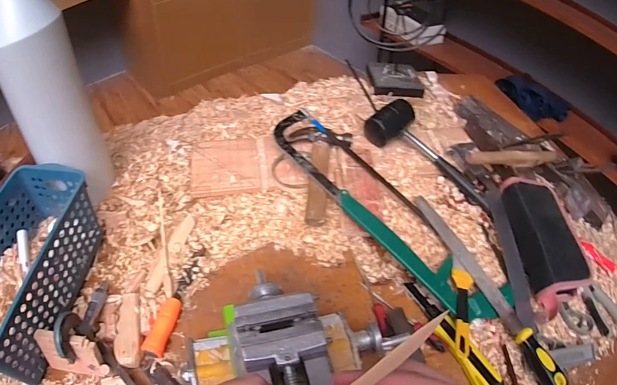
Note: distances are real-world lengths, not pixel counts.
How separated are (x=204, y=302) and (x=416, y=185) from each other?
36.9 cm

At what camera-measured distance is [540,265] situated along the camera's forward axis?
47.8 cm

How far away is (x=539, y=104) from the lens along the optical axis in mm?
1184

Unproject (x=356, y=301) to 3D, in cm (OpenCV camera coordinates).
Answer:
(6.4, 13.9, 49.0)

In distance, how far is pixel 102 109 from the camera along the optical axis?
1963 millimetres

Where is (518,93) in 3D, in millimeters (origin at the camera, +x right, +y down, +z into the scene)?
(759, -354, 1227)

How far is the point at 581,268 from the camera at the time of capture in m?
0.486

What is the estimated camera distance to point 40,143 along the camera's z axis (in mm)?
439

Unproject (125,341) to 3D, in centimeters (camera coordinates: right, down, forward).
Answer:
(-21.3, 17.7, 40.2)

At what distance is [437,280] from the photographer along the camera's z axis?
484mm

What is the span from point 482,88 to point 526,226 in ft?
1.686

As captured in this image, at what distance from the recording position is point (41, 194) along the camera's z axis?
0.478 m

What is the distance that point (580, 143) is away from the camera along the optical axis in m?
1.057

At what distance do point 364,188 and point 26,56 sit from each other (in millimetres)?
501

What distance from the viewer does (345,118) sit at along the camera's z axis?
28.93 inches

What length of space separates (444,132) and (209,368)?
1.917 feet

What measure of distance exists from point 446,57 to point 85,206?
1.387 metres
